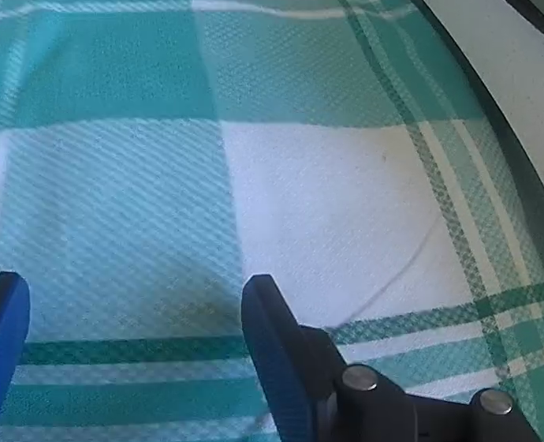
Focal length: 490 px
- From this vantage point, how far off is point (474, 368)?
- Point (474, 368) is at a depth of 14.0 centimeters.
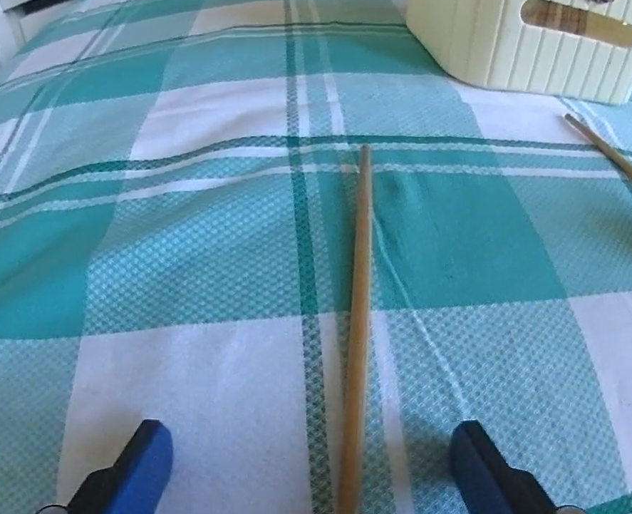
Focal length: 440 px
- From this vantage point, how far off is point (332, 373)?
- Point (332, 373) is at a depth of 12.9 centimeters.
